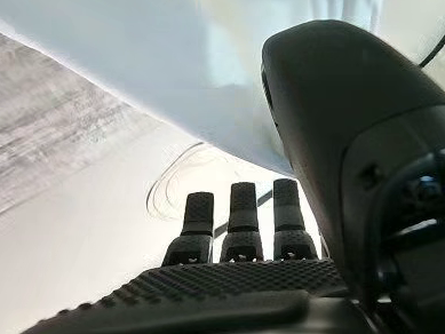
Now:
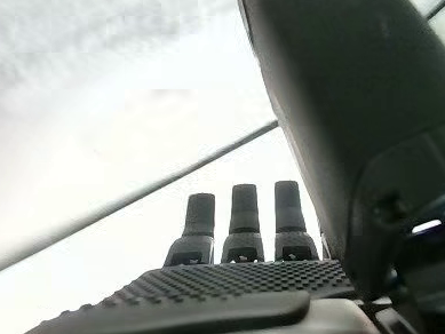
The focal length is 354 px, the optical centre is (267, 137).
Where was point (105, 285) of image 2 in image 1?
out of view
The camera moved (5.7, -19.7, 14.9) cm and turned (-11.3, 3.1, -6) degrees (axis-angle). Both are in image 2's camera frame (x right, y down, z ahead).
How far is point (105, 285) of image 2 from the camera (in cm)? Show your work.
Same point in image 1: out of view, so can't triangulate
Depth: about 197.7 cm
